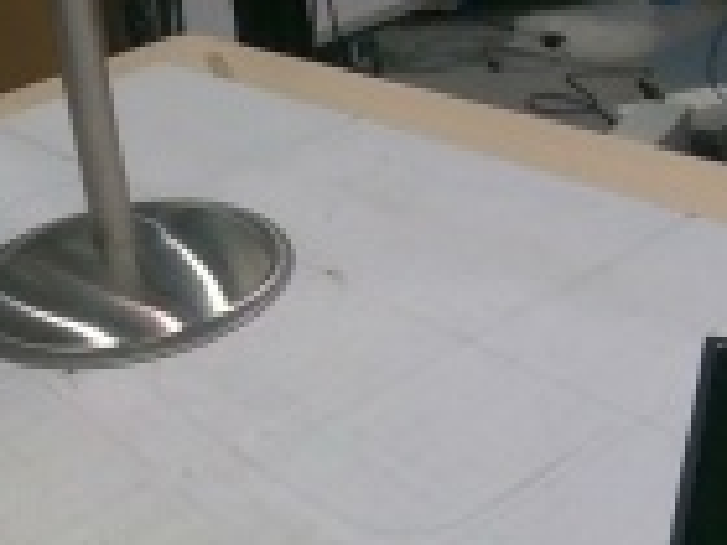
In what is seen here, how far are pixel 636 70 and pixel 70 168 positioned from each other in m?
2.057

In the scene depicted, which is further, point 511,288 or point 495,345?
point 511,288

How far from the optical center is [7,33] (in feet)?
6.641

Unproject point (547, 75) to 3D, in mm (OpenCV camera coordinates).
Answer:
(363, -406, 2537)

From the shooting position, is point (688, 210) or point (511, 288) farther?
point (688, 210)

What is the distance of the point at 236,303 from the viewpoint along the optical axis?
44.1 cm

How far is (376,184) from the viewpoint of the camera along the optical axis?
21.44 inches

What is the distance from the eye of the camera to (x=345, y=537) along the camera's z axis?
325 millimetres

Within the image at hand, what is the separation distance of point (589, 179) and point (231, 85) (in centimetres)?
24.7

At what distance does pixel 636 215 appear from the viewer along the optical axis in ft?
1.623

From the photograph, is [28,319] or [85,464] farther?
[28,319]

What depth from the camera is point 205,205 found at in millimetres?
516

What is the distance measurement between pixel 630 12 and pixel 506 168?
2430 mm

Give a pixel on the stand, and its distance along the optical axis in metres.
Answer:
(122, 282), 0.457 metres

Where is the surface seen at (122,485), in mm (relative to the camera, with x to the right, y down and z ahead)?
(-76, 68, 350)

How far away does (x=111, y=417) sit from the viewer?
384 mm

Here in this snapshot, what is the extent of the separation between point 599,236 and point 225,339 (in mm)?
156

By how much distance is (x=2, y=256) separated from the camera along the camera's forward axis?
48.9 centimetres
